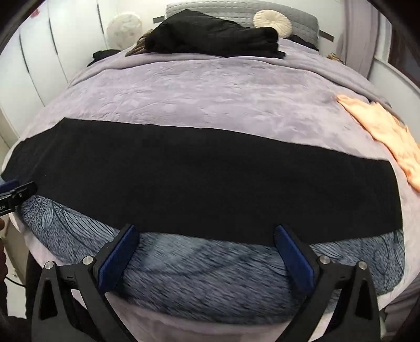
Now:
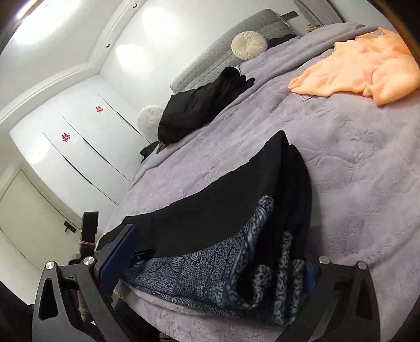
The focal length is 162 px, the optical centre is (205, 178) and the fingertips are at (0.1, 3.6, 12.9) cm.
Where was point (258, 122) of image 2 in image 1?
[311, 102]
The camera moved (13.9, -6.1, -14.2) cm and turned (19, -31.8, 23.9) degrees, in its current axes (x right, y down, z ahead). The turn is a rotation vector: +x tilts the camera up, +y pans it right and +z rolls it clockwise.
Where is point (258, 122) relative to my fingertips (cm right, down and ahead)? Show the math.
In image 1: (311, 102)
Lens distortion: too large to triangulate
Depth ≈ 30.1 cm
Right of the camera ≈ 10.6 cm
Down from the camera ≈ -11.2 cm
From the fingertips = (right, down, depth) - fingertips = (10.6, -11.2, 30.1) - (0.1, 3.6, 12.9) = (10.5, -14.8, 17.2) cm
Would closing now pinch that exact spot? no
